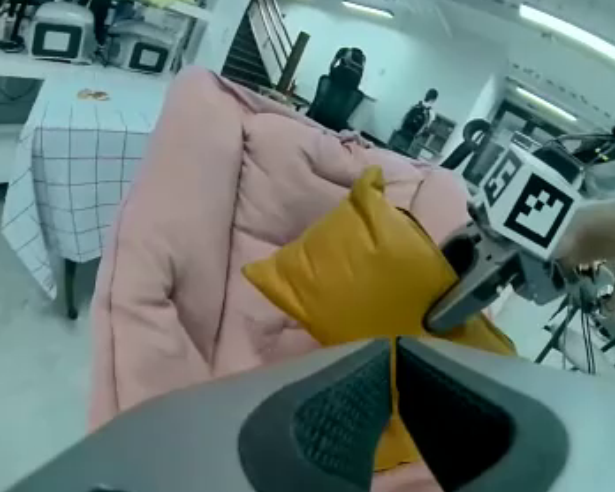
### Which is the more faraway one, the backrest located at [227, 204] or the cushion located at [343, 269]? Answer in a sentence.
When the backrest located at [227, 204] and the cushion located at [343, 269] are compared by camera distance, the farther is the backrest.

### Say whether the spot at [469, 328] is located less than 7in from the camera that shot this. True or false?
false

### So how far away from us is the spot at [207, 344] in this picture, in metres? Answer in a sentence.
From where the picture was taken, the spot at [207, 344] is about 0.386m away.

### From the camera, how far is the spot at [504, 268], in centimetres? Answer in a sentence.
Looking through the camera, the spot at [504, 268] is about 18.8cm away.

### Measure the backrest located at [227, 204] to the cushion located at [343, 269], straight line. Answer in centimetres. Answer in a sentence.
The straight-line distance between the backrest located at [227, 204] and the cushion located at [343, 269] is 22.8cm.

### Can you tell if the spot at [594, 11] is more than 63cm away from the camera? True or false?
true

